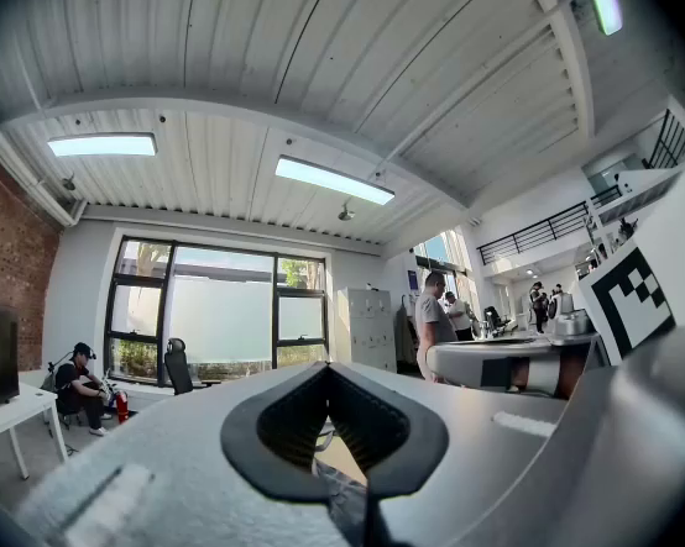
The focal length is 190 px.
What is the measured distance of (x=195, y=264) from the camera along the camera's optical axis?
2355 mm

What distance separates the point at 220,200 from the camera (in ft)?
6.59

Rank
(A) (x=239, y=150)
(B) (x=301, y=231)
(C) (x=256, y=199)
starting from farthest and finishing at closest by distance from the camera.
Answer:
(B) (x=301, y=231) > (C) (x=256, y=199) > (A) (x=239, y=150)

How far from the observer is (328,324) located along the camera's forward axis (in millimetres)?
3119

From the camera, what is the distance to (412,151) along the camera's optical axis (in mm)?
1607

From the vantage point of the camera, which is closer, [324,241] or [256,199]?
[256,199]

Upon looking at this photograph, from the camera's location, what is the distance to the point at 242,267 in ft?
8.99

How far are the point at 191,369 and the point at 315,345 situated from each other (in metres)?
1.97

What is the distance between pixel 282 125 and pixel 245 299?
2.41 m

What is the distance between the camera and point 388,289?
374.9 centimetres

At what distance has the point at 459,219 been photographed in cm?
239.5

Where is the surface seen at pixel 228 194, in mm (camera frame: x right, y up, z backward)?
(-1385, 980, -1936)

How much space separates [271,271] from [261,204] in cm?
114.8

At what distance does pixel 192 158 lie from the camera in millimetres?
1321

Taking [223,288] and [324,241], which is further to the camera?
[324,241]

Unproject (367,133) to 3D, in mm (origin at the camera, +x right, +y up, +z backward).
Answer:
(244, 1226, -1420)

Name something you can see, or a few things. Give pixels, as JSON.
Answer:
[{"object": "grey garment", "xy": [346, 509]}]

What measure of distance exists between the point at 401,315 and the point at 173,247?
160.06 inches
